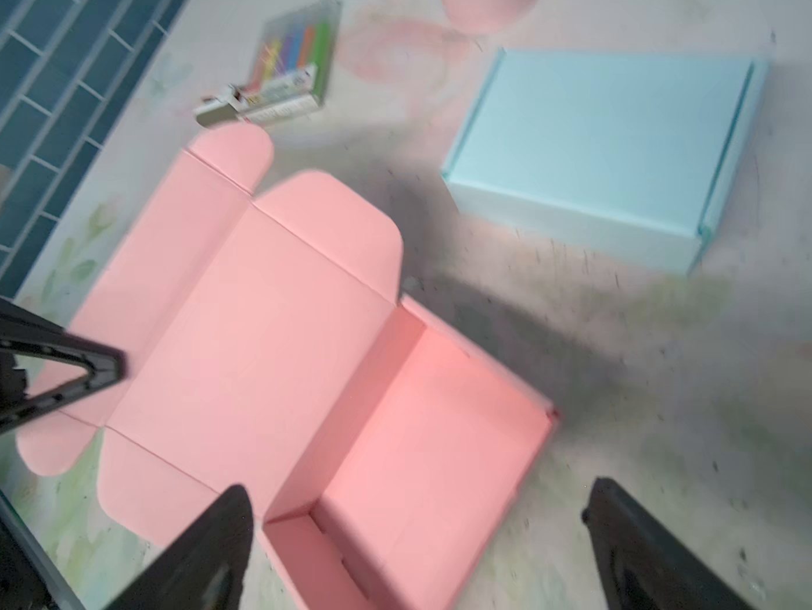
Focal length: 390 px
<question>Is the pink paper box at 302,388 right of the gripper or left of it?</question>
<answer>left</answer>
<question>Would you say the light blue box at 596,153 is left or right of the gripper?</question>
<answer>right</answer>
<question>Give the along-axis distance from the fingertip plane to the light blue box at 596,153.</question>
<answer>about 6.6 inches</answer>
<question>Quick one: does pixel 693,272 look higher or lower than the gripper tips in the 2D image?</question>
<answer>higher</answer>
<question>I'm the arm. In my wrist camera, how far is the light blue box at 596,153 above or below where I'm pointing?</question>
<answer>1.8 inches up</answer>
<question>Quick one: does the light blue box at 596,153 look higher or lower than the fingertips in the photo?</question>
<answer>higher</answer>
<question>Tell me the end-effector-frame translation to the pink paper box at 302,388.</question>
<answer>2.4 inches left; 2.6 inches down; 4.5 inches forward</answer>
